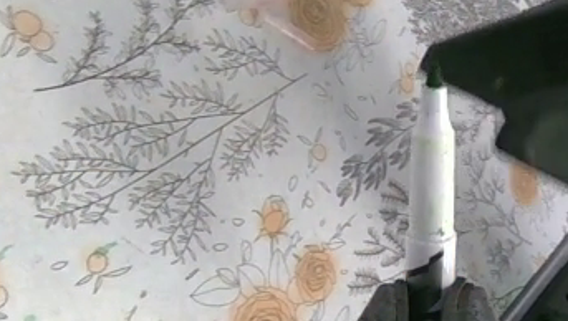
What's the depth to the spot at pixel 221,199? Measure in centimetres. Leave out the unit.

34.1

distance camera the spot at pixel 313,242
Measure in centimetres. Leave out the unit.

37.3

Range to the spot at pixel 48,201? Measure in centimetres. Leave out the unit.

29.3

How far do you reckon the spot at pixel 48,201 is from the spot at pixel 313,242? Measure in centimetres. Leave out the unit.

13.3

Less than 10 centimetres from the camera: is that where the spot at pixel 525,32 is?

No

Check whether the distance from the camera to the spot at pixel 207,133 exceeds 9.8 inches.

Yes

